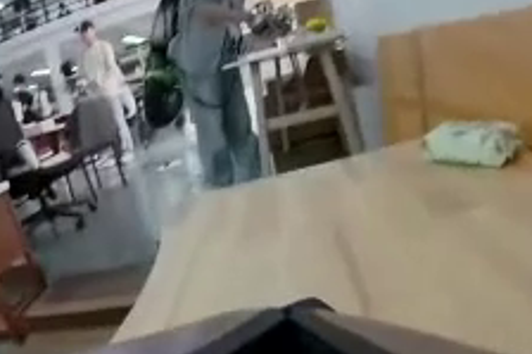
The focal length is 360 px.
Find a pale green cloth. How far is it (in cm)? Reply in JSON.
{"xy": [471, 141], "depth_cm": 60.5}
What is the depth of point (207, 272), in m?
0.501
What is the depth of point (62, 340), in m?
1.319
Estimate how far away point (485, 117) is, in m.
0.766
